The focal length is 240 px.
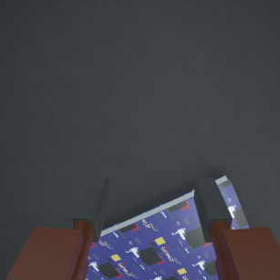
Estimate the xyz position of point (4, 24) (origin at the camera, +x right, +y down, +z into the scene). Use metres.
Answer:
(-0.139, -0.122, 0.208)

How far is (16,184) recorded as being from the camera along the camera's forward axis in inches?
10.34

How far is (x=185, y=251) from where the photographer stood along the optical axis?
0.261 meters

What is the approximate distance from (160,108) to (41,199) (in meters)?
0.171

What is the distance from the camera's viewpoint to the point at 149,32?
20.7 centimetres

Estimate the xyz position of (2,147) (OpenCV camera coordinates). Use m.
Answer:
(-0.157, 0.006, 0.249)

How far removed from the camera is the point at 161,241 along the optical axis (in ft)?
0.844

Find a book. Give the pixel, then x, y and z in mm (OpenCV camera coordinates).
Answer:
(157, 255), at (20, 136, 265)

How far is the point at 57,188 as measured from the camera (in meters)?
0.260

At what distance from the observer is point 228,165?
24.1cm

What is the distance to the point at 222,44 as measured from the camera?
206 mm

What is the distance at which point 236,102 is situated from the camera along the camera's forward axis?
0.726 ft
